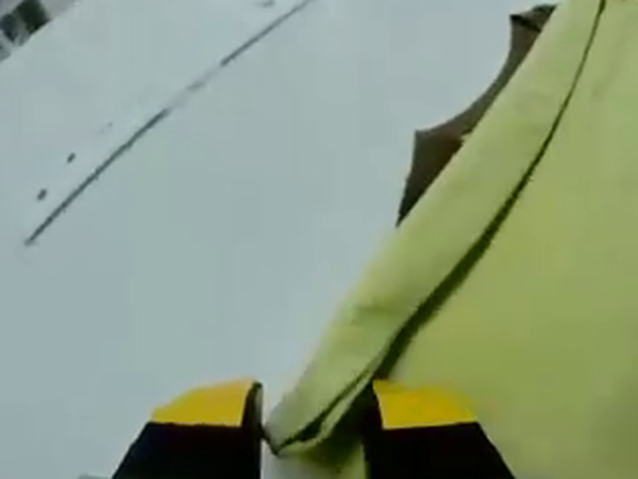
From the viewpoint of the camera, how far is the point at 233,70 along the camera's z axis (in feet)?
0.884

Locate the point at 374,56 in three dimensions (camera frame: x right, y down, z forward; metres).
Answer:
(0.033, -0.107, 0.236)

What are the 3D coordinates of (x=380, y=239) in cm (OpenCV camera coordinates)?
(2.3, 0.0, 16.3)

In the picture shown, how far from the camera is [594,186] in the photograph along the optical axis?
0.140 metres

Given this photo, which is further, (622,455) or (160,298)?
(160,298)

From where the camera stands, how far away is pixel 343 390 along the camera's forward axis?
0.114m

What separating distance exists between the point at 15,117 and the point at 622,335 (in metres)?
0.512

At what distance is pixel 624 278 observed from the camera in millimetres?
118

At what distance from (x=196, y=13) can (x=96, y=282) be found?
0.290m

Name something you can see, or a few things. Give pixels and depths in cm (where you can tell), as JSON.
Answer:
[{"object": "brown template", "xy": [447, 153]}, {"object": "white round table", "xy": [47, 312], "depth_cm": 18.8}]

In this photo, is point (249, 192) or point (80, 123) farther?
point (80, 123)

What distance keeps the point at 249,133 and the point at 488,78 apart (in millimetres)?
129

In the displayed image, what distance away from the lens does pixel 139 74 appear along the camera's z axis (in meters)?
0.313

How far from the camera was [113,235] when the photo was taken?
207mm

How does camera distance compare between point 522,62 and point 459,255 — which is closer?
point 459,255

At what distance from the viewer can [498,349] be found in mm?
121

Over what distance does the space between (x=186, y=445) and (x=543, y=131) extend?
169 millimetres

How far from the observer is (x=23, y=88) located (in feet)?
1.352
